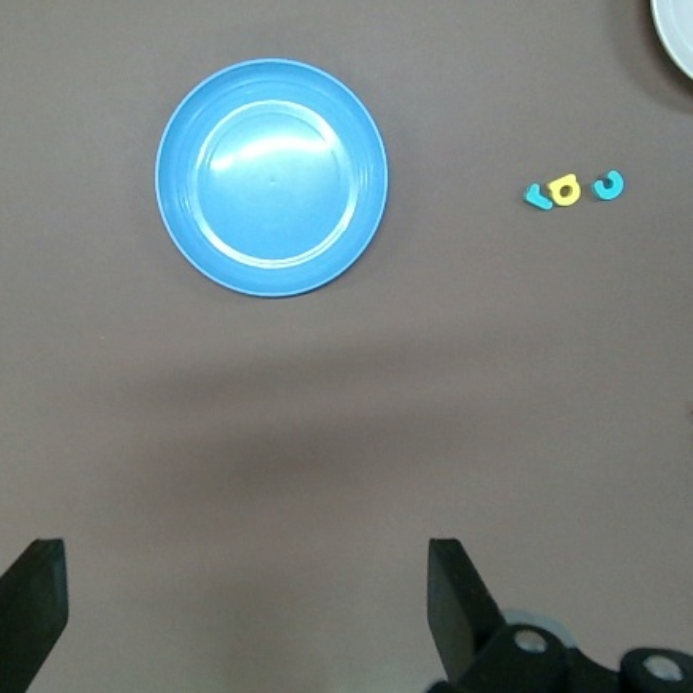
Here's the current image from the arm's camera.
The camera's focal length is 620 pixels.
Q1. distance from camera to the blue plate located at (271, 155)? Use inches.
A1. 21.1

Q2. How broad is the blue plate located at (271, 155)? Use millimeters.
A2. 199

